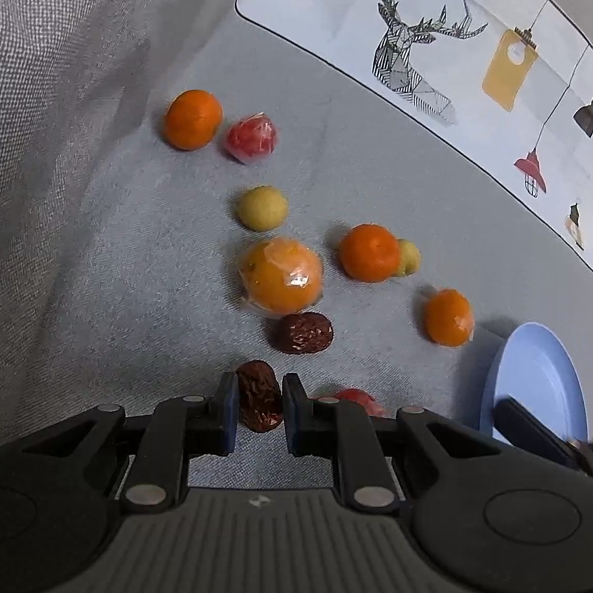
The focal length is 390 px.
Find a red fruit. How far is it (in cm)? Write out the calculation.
Pixel: (252, 138)
Endpoints: (227, 151), (275, 127)
Size in the image = sqrt((275 - 227)^2 + (151 - 127)^2) = 54 px
Physical size ≈ 3.3 cm
Distance = focal length * physical size / size in the image = 390 * 3.3 / 54 = 23.8 cm
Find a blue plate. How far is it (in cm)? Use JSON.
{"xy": [533, 368], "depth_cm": 28.8}
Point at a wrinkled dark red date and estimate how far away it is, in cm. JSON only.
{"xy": [261, 397], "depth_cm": 14.8}
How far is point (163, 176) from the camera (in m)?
0.213
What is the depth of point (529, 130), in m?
0.416
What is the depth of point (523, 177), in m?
0.421
